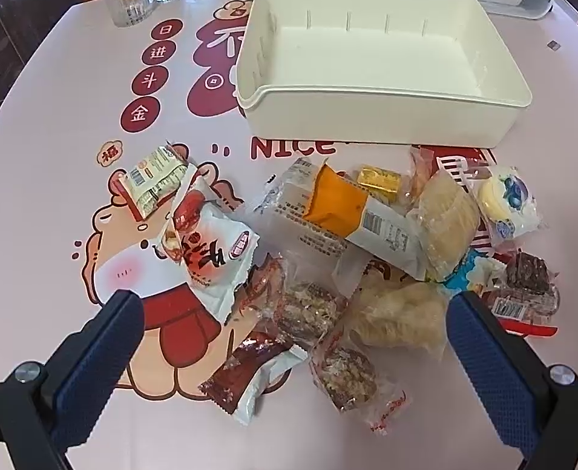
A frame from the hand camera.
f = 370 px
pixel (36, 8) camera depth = 126.1 cm.
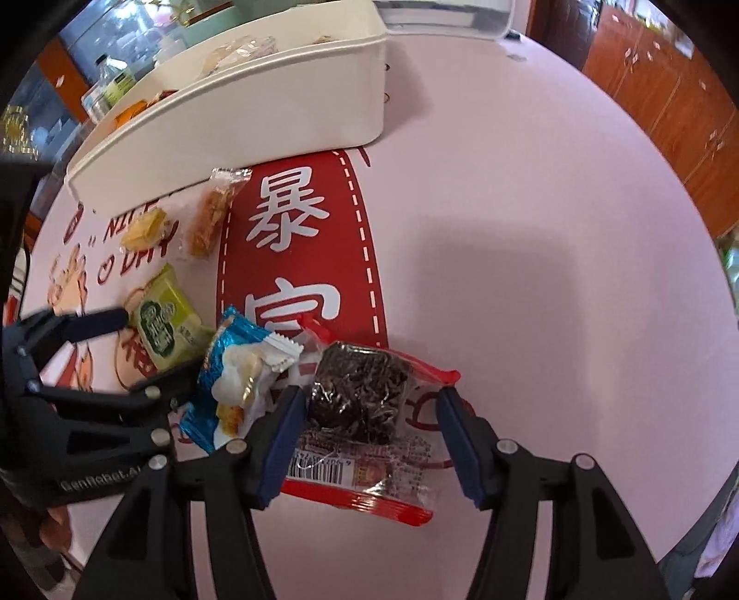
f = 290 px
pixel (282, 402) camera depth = 9.7 cm.
